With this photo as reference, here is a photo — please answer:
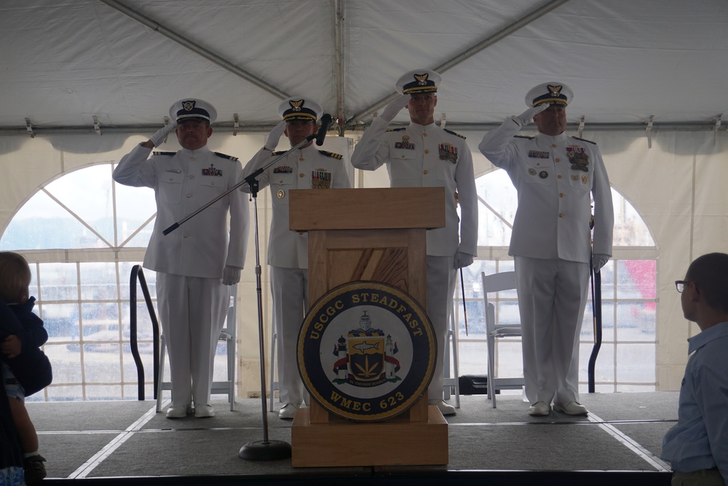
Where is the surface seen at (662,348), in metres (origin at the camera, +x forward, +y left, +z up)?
(5.95, -2.64, -0.93)

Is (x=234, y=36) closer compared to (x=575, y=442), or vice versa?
(x=575, y=442)

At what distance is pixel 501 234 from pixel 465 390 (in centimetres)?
171

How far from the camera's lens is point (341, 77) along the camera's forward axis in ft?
16.8

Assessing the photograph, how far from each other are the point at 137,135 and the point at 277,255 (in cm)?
279

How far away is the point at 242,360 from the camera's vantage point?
6035 mm

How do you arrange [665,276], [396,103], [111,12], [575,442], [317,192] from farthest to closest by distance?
[665,276] > [111,12] > [396,103] > [575,442] > [317,192]

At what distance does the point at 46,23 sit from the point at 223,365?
3.64m

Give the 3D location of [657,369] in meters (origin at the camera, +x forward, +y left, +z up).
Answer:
(5.97, -2.61, -1.12)

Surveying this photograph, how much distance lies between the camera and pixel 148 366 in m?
6.92

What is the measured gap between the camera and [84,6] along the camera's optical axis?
418cm

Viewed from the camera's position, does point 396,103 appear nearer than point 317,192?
No

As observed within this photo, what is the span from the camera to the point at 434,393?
353cm

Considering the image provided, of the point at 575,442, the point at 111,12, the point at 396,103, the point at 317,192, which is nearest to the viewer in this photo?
the point at 317,192

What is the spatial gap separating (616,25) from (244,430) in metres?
3.37

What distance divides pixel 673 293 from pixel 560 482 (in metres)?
4.11

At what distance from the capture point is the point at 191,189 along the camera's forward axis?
12.4ft

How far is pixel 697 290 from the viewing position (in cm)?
194

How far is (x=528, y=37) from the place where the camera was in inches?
178

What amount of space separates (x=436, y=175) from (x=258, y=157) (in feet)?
3.14

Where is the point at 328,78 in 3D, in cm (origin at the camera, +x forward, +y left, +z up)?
(527, 28, 129)

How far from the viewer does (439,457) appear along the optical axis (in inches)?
94.0

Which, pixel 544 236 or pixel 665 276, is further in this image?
pixel 665 276
